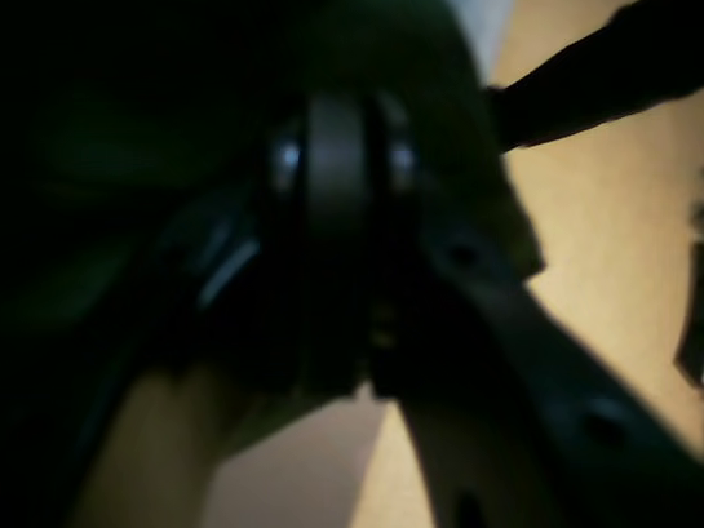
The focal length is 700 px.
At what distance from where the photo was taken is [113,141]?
148mm

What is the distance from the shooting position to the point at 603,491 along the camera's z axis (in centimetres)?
5.7

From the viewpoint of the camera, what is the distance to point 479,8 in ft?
0.778

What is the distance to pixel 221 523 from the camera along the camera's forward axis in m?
0.172

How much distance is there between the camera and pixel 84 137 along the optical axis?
14.5 cm

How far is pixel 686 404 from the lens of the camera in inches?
63.41

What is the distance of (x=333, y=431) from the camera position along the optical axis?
0.192 meters

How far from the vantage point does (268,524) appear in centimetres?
17.9
